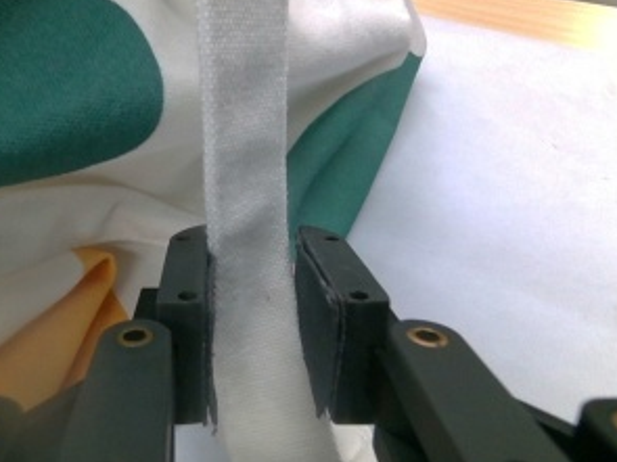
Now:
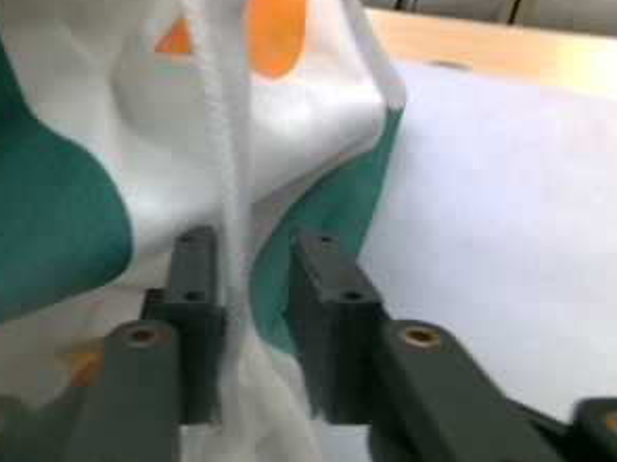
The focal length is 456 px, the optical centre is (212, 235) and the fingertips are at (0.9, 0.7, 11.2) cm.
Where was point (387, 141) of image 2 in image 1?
[407, 78]
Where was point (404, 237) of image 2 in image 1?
[416, 176]
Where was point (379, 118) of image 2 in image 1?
[406, 35]
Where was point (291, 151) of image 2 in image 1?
[321, 44]
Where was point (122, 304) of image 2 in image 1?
[144, 207]
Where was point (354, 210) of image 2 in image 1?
[370, 144]
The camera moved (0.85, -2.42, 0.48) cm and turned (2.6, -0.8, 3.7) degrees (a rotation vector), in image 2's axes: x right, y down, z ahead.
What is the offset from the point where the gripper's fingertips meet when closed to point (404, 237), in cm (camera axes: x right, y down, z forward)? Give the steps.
In image 1: (416, 176)
Lens distortion: small
Corrected for the turn = (416, 176) rotated by (-2.6, 0.8, -3.7) degrees = (419, 183)
Shift in y = 183 − 237 = -54 px
Pixels from centre = 183 − 235 = -52 px
Depth = (focal length × move down − pixels from centre × move ahead) / shift = (456 × (-2.42) − (-52) × 0.48) / (-54) = (-1103.52 − (-24.96)) / (-54) = -1078.56 / (-54) = 20.0 cm
Right of the camera = (x − centre x) × depth / focal length = (404 − 212) × 20.0 / 456 = 8.4 cm
Down from the camera = (y − centre y) × depth / focal length = (237 − 235) × 20.0 / 456 = 0.1 cm
Offset = (right, down, depth) − fingertips = (8.4, 0.1, 20.0) − (0.9, 0.7, 11.2) = (7.5, -0.6, 8.8) cm
Would closing now pinch that exact spot? no
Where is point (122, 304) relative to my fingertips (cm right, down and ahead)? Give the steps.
In image 1: (144, 207)
Lens distortion: small
Corrected for the turn = (144, 207) rotated by (-2.6, 0.8, -3.7) degrees = (150, 232)
Shift in y = 232 − 304 = -72 px
Pixels from centre = 232 − 235 = -3 px
Depth = (focal length × move down − pixels from centre × move ahead) / shift = (456 × (-2.42) − (-3) × 0.48) / (-72) = (-1103.52 − (-1.44)) / (-72) = -1102.08 / (-72) = 15.3 cm
Right of the camera = (x − centre x) × depth / focal length = (122 − 212) × 15.3 / 456 = -3.0 cm
Down from the camera = (y − centre y) × depth / focal length = (304 − 235) × 15.3 / 456 = 2.3 cm
Offset = (right, down, depth) − fingertips = (-3.0, 2.3, 15.3) − (0.9, 0.7, 11.2) = (-3.9, 1.6, 4.1) cm
Would closing now pinch that exact spot? no
